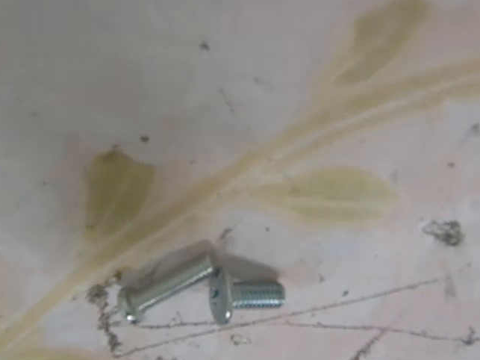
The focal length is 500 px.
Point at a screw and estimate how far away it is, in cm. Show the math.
Position in the image: (195, 268)
Endpoints: (121, 310), (211, 256)
Size in the image = sqrt((211 - 121)^2 + (310 - 256)^2) = 105 px
True size: about 2.5 cm
Depth = focal length * true size / size in the image = 500 * 2.5 / 105 = 11.9 cm
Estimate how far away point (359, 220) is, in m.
0.108
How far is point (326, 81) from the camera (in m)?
0.092
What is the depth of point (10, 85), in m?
0.089
